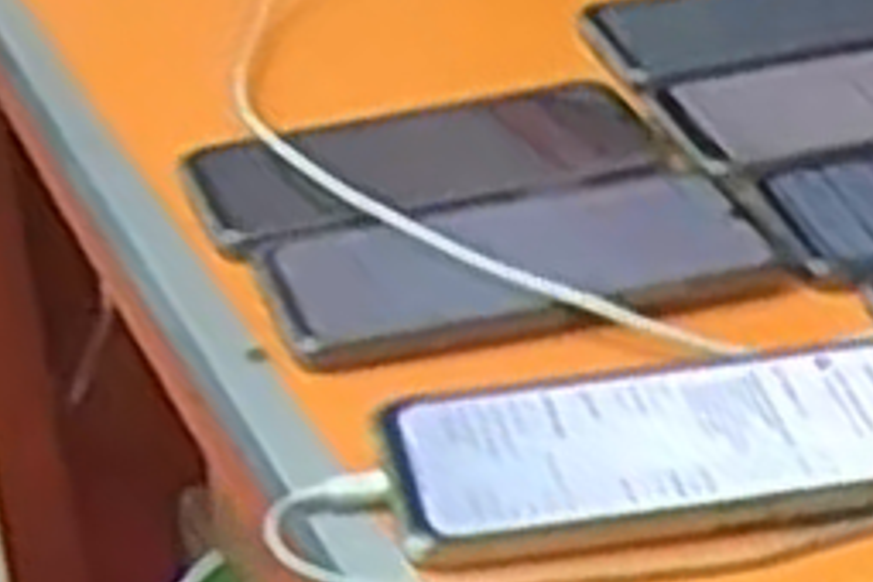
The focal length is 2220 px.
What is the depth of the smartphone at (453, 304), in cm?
74.9
